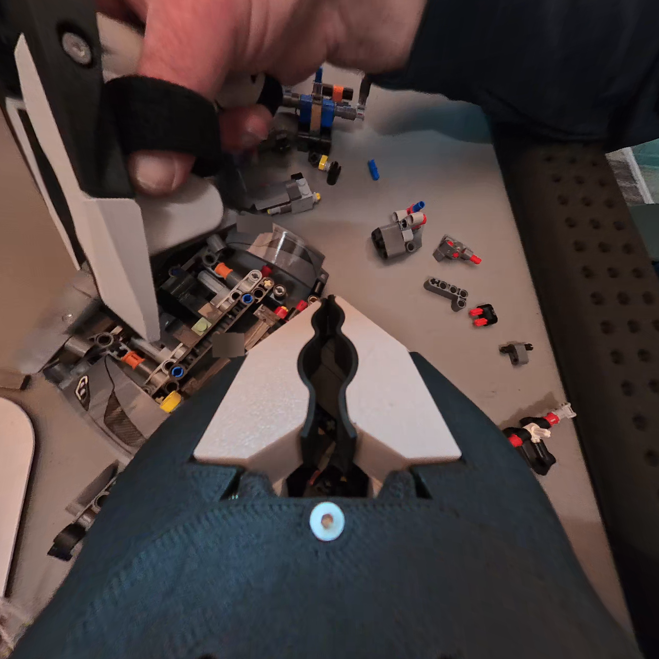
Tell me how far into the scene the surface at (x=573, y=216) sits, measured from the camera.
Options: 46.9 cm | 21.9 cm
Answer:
21.9 cm
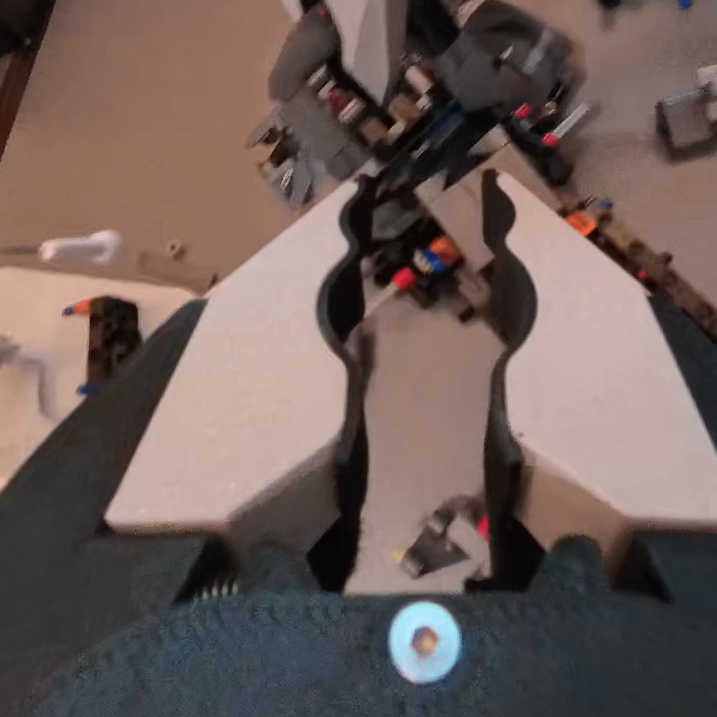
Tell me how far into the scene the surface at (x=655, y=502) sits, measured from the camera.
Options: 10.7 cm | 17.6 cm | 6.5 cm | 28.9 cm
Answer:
6.5 cm
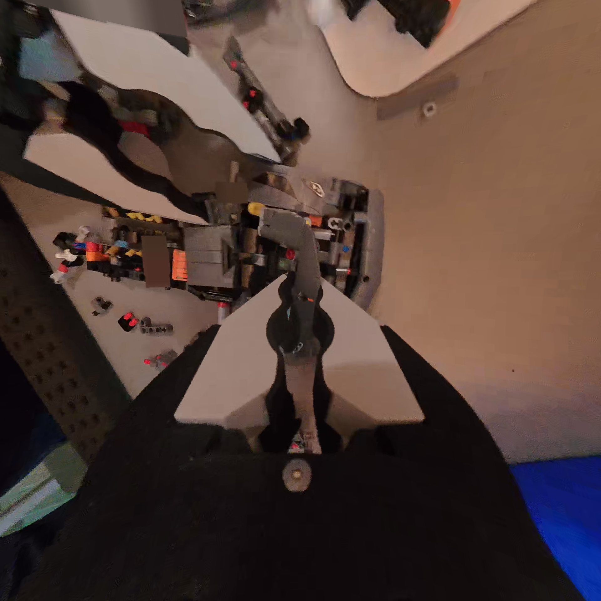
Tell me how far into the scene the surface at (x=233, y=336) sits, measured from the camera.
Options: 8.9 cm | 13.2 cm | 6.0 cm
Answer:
8.9 cm
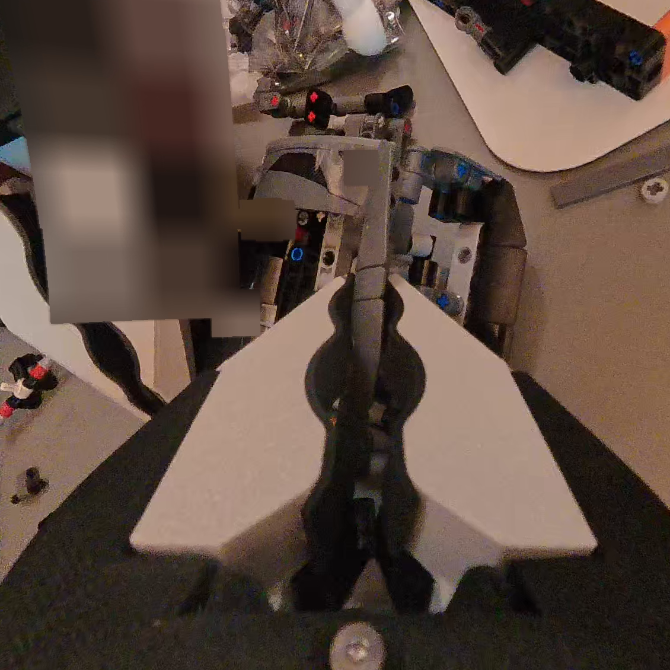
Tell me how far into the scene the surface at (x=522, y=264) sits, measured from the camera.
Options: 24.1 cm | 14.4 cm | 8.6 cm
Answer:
14.4 cm
